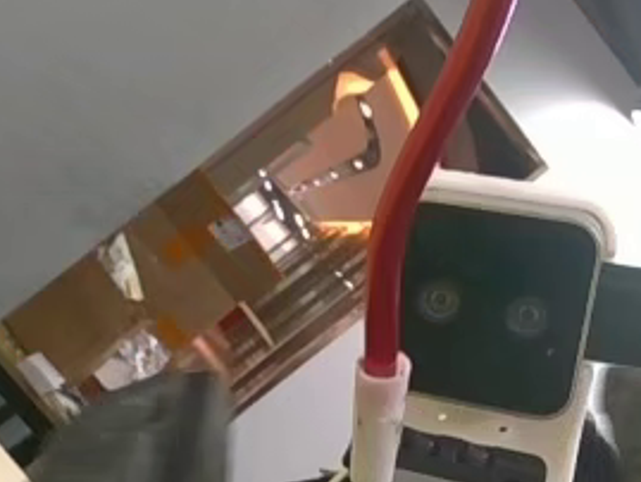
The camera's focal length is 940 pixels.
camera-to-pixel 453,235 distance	182 mm
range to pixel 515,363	182 mm
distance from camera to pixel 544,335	180 mm
